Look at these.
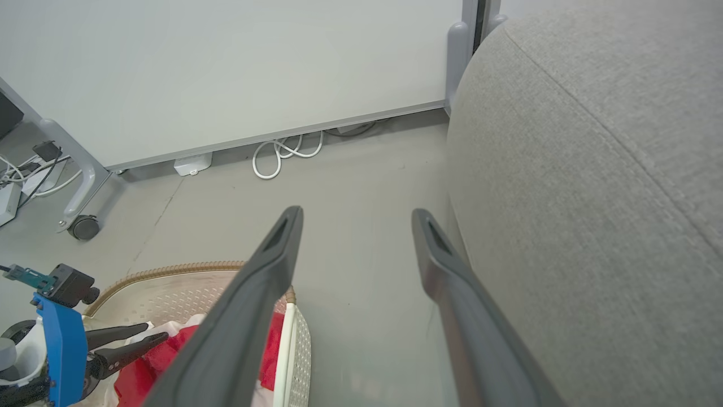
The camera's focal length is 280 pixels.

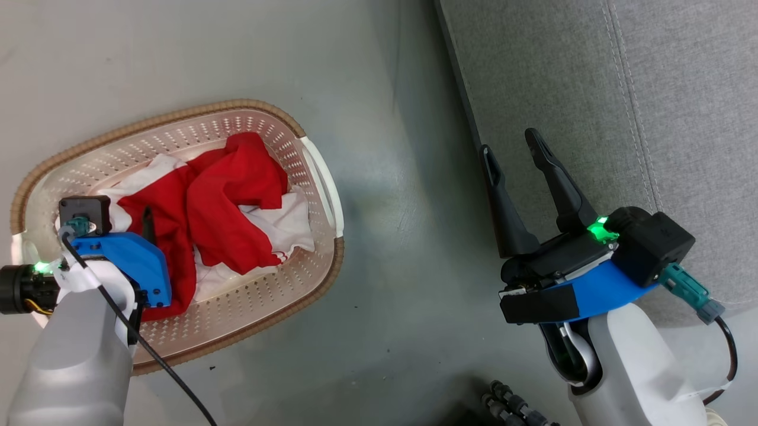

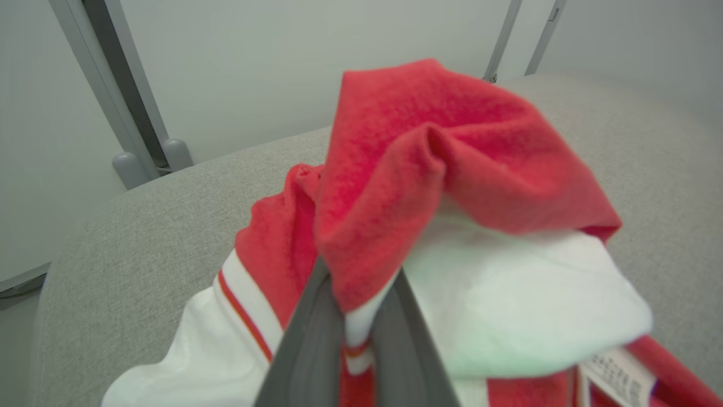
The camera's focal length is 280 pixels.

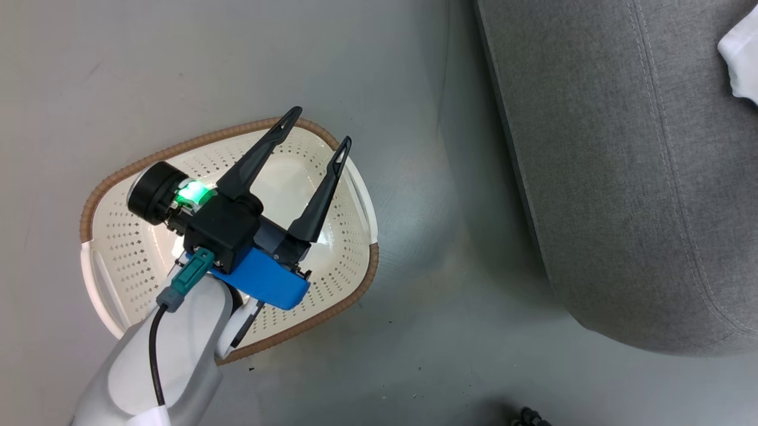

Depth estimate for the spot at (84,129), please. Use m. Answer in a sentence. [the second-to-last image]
The spot at (84,129) has a depth from the camera of 0.410 m.
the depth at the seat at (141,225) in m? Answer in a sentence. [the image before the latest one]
The distance from the camera to the seat at (141,225) is 0.214 m.
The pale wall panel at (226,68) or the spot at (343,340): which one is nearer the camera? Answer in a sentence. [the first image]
The pale wall panel at (226,68) and the spot at (343,340) differ in depth, and the closer of them is the spot at (343,340).
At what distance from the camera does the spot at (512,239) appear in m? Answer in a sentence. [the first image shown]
From where the picture was taken, the spot at (512,239) is about 0.210 m away.
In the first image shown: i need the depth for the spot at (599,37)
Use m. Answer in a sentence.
Looking through the camera, the spot at (599,37) is about 0.187 m away.
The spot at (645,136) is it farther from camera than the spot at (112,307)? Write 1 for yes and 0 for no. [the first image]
0
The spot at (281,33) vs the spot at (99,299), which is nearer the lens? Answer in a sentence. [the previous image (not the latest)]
Comparing the spot at (281,33) and the spot at (99,299), the smaller distance from the camera belongs to the spot at (99,299).
